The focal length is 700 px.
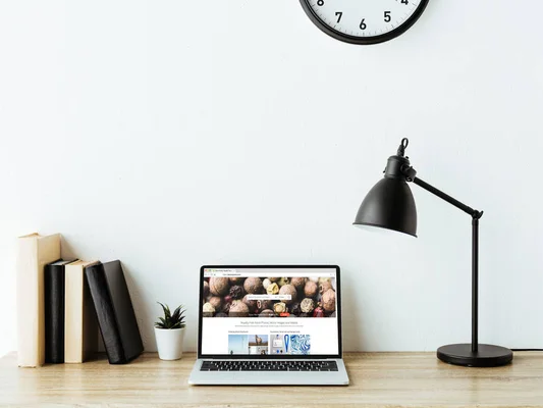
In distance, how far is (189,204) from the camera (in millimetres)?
1734

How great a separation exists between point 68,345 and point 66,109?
22.5 inches

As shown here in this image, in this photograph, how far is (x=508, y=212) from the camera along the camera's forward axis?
1722 millimetres

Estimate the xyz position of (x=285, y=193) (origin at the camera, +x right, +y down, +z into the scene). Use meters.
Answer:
(0.04, -0.03, 1.73)

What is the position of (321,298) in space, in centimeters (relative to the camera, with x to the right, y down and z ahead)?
(12, 22, 165)

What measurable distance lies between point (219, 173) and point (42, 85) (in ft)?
1.60

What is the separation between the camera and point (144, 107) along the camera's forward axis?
173 cm

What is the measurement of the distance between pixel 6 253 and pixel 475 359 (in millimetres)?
1155

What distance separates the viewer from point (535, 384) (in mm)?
1432

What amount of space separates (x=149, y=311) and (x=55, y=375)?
12.0 inches

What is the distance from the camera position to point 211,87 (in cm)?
172

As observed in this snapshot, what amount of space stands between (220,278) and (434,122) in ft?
2.12

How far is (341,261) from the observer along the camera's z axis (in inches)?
68.2

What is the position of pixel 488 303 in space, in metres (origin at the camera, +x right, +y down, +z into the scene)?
(0.54, 0.25, 1.73)

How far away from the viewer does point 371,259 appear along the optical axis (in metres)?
1.73

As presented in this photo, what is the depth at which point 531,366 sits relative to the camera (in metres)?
1.57

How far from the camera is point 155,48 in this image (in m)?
1.72

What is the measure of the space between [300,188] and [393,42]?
0.43 m
